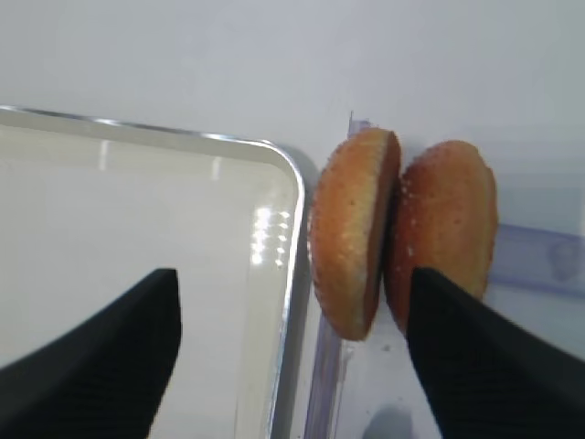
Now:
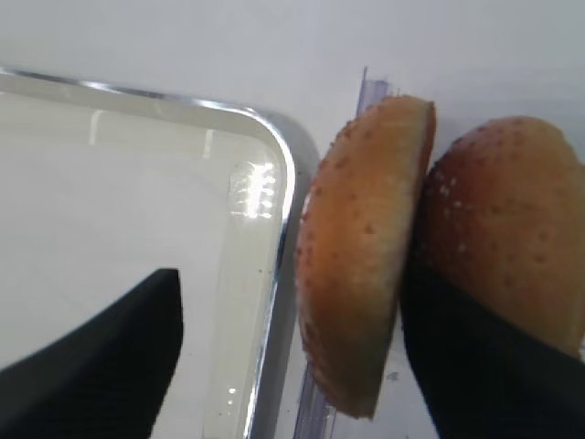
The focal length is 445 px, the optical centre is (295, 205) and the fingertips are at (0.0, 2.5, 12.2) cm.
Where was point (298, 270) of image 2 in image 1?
[310, 236]
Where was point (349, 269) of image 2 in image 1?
[341, 227]
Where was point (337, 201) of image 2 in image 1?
[332, 189]
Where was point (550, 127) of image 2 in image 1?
[468, 145]
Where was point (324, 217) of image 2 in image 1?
[325, 200]
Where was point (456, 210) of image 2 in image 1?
[410, 199]
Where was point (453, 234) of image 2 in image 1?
[408, 214]
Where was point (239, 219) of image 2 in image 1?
[261, 228]
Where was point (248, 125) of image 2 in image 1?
[266, 155]
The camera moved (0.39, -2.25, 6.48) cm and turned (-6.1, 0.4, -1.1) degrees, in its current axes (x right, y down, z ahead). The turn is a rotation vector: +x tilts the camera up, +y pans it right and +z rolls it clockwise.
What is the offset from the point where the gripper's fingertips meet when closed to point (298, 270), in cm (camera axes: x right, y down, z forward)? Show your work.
Same point in image 1: (310, 236)
Lens distortion: small
With the camera's turn undone = (310, 236) rotated by (6.1, -0.4, 1.1) degrees = (307, 189)
Disparity in y = 189 - 270 = -81 px
Pixels from centre = 189 - 205 = -16 px
Depth = (focal length * move down - pixels from centre * move ahead) / disparity = (445 * (-2.25) - (-16) * 6.48) / (-81) = (-1001.25 - (-103.68)) / (-81) = -897.57 / (-81) = 11.1 cm
Right of the camera = (x - centre x) * depth / focal length = (298 - 295) * 11.1 / 445 = 0.1 cm
Down from the camera = (y - centre y) * depth / focal length = (270 - 205) * 11.1 / 445 = 1.6 cm
From the fingertips = (right, down, depth) - fingertips = (0.1, 1.6, 11.1) - (0.0, 2.5, 12.2) = (0.1, -0.9, -1.1) cm
Between the fingers? maybe
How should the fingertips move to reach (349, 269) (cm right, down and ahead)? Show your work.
Same point in image 1: (341, 227)
Lens distortion: small
With the camera's turn undone = (341, 227) rotated by (6.1, -0.4, 1.1) degrees = (338, 180)
Disparity in y = 180 - 269 = -89 px
Pixels from centre = 180 - 205 = -25 px
Depth = (focal length * move down - pixels from centre * move ahead) / disparity = (445 * (-2.25) - (-25) * 6.48) / (-89) = (-1001.25 - (-162)) / (-89) = -839.25 / (-89) = 9.4 cm
Right of the camera = (x - centre x) * depth / focal length = (349 - 295) * 9.4 / 445 = 1.1 cm
Down from the camera = (y - centre y) * depth / focal length = (269 - 205) * 9.4 / 445 = 1.4 cm
From the fingertips = (right, down, depth) - fingertips = (1.1, 1.4, 9.4) - (0.0, 2.5, 12.2) = (1.1, -1.1, -2.8) cm
Between the fingers? no
